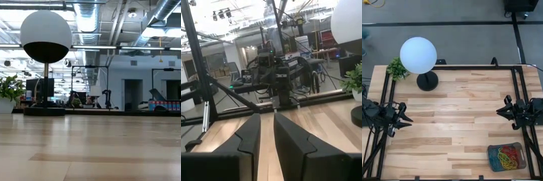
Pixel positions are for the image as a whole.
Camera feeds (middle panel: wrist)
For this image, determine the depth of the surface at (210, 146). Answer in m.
0.546 m
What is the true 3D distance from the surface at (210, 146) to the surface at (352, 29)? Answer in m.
0.557 m
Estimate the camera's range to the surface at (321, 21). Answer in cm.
423.5 cm
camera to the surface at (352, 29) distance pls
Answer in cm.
45.6 cm
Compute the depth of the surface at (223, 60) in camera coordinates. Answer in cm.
450.2 cm
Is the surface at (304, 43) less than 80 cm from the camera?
no
